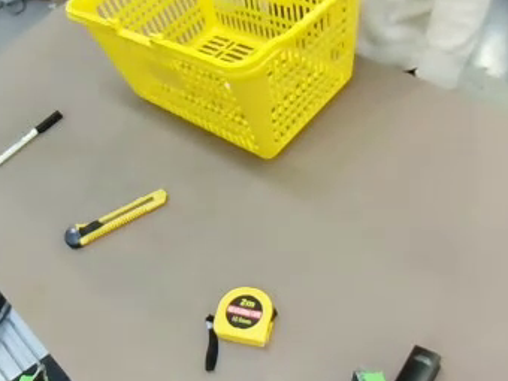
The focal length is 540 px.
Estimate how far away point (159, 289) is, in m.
0.621
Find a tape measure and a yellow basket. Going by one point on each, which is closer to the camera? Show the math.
Tape measure: pixel (245, 314), depth ≈ 54.7 cm
Yellow basket: pixel (226, 24), depth ≈ 85.6 cm
Depths: 54.7 < 85.6
Closer to the camera: tape measure
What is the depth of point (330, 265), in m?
0.574
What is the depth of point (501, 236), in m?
0.529
